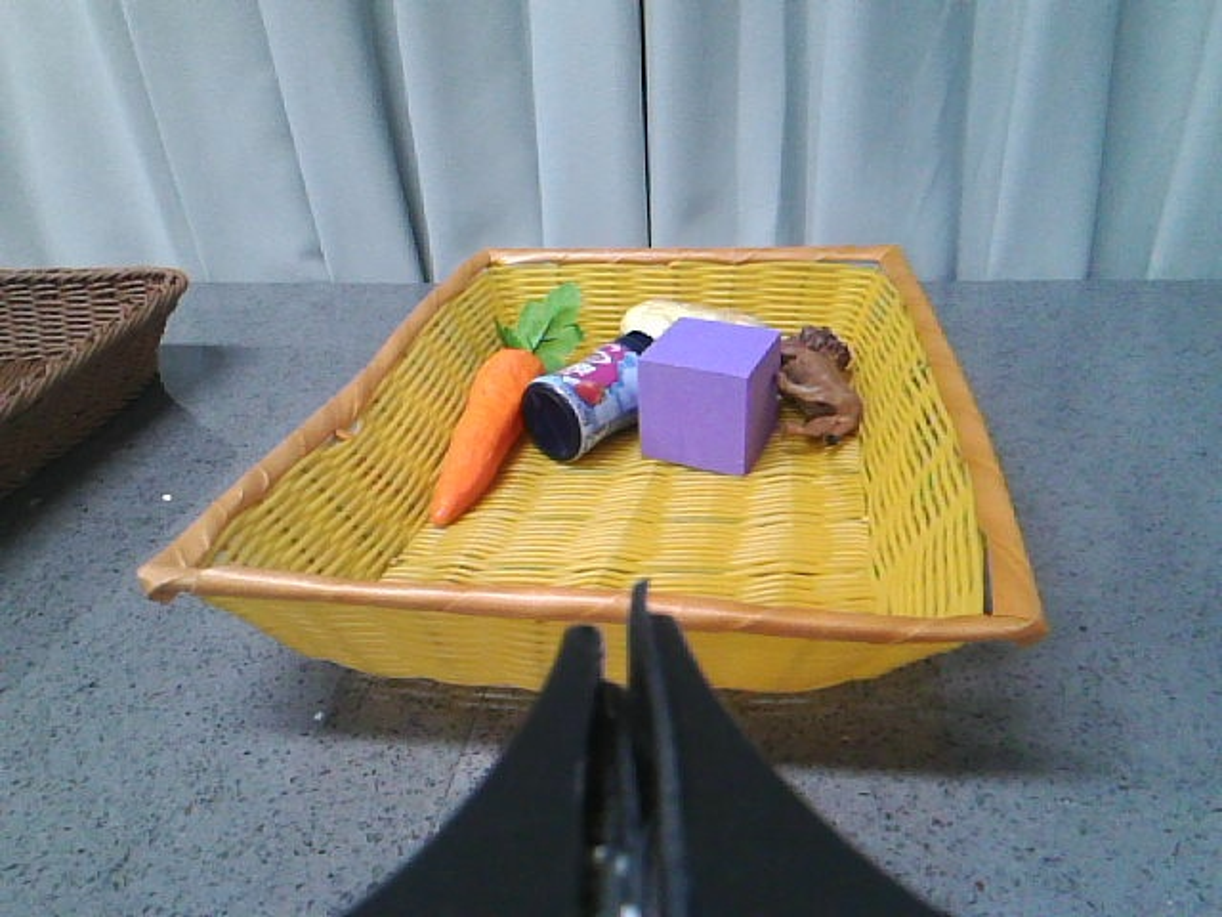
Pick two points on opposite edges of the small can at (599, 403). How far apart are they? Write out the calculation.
Actual size ≈ 4.1 cm
Opposite edges: (579, 363), (613, 432)
Size in the image = √((613 - 579)² + (432 - 363)²) = 77 px
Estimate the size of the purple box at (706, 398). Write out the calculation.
Actual size ≈ 8.0 cm
Opposite edges: (698, 467), (717, 321)
Size in the image = √((717 - 698)² + (467 - 321)²) = 147 px
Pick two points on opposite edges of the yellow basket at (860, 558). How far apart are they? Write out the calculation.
Actual size ≈ 29.5 cm
Opposite edges: (246, 474), (998, 467)
Size in the image = √((998 - 246)² + (474 - 467)²) = 752 px
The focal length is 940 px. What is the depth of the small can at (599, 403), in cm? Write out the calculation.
Depth = focal length × actual size / size in the image = 940 × 4.1 / 77 = 50.1 cm
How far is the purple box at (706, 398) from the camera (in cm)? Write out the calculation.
Depth = focal length × actual size / size in the image = 940 × 8.0 / 147 = 51.2 cm
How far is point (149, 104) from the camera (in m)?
0.761
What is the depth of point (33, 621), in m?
0.428
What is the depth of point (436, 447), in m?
0.502
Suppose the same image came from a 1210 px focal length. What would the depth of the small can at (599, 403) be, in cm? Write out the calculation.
Depth = focal length × actual size / size in the image = 1210 × 4.1 / 77 = 64.4 cm
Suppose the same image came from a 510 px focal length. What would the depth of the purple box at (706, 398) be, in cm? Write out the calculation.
Depth = focal length × actual size / size in the image = 510 × 8.0 / 147 = 27.8 cm
